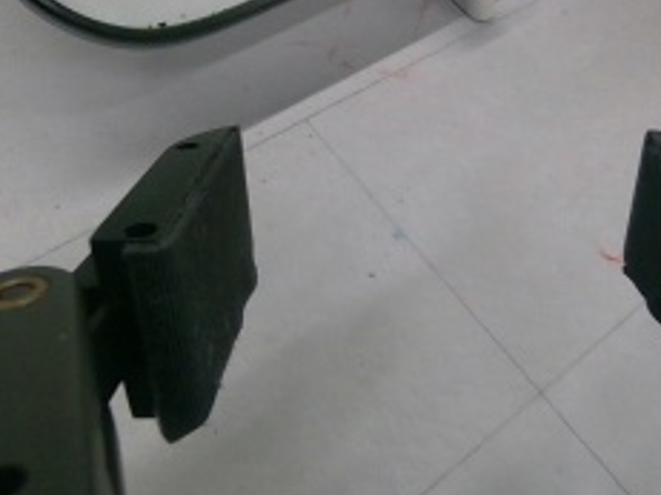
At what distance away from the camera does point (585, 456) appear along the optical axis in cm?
12.6

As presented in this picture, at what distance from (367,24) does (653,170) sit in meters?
0.117

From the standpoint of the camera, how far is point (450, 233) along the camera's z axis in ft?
0.495

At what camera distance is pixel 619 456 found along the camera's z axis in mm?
125

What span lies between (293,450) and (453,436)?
1.29 inches

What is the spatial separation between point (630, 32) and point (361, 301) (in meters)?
0.127

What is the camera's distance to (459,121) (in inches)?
6.61

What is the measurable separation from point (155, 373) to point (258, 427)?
0.168ft

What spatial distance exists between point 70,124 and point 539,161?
123mm

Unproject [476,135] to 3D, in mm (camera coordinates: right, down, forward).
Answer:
(40, -31, 166)

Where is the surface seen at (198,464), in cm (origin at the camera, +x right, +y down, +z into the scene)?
(-2.5, 4.2, 12.6)

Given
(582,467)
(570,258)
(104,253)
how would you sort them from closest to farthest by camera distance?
(104,253) < (582,467) < (570,258)

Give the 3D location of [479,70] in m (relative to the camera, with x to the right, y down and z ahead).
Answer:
(0.044, -0.052, 0.177)

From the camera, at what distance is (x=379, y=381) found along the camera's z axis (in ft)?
0.438

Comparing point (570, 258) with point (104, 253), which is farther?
point (570, 258)

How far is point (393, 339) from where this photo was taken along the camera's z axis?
0.138 metres

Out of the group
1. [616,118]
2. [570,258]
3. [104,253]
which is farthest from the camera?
[616,118]

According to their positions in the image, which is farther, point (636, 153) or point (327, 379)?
point (636, 153)

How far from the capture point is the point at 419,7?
0.190 m

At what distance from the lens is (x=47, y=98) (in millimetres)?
171

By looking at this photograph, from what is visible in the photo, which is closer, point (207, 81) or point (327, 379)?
point (327, 379)

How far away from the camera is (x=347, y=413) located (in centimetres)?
13.0

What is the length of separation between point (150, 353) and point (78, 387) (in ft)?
0.057
